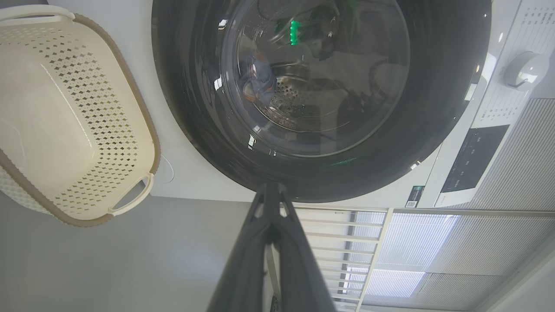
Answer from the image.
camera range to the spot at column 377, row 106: 33.4 cm.
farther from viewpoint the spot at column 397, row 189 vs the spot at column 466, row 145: The spot at column 397, row 189.
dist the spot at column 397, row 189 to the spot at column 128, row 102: 55.1 cm.
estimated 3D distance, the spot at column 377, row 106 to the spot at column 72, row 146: 55.9 cm.
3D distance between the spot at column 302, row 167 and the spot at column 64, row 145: 44.8 cm.
